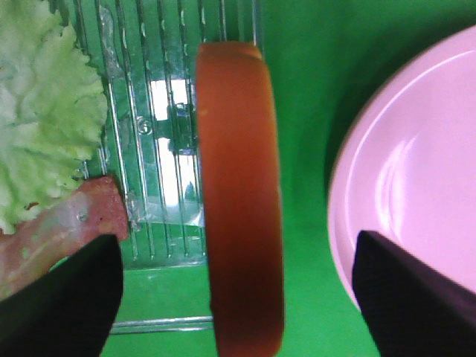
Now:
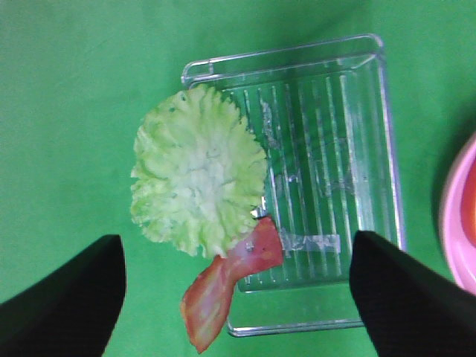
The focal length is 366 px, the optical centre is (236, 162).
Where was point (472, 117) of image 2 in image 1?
[386, 60]
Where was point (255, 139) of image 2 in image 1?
[88, 63]
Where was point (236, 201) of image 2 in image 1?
[44, 152]
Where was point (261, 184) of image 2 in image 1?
[96, 129]
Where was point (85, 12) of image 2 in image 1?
out of view
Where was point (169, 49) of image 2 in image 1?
out of view
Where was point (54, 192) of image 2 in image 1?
out of view
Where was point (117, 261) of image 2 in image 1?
on the gripper
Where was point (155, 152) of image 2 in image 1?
out of view
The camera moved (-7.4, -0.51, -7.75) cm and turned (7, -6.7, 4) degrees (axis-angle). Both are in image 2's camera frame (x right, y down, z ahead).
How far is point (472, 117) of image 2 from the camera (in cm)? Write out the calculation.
Same point in image 1: (386, 60)
Lens distortion: small
Without the rotation = (386, 60) rotated by (-7, 6.7, -4) degrees = (427, 91)
Parallax in x = 427 - 472 = -45 px
Pixels from centre = 427 - 236 = 191 px
Depth = (focal length · move right - pixels from centre · move ahead) / parallax = (366 · (-7.4) - 191 · (-7.75)) / (-45) = (-2708.4 - (-1480.25)) / (-45) = -1228.15 / (-45) = 27.3 cm
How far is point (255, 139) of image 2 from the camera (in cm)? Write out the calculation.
Same point in image 1: (88, 63)
Lens distortion: small
Without the rotation = (88, 63) rotated by (-7, 6.7, -4) degrees = (134, 121)
Parallax in x = 134 - 255 = -121 px
Pixels from centre = 134 - 236 = -102 px
Depth = (focal length · move right - pixels from centre · move ahead) / parallax = (366 · (-7.4) - (-102) · (-7.75)) / (-121) = (-2708.4 - 790.5) / (-121) = -3498.9 / (-121) = 28.9 cm
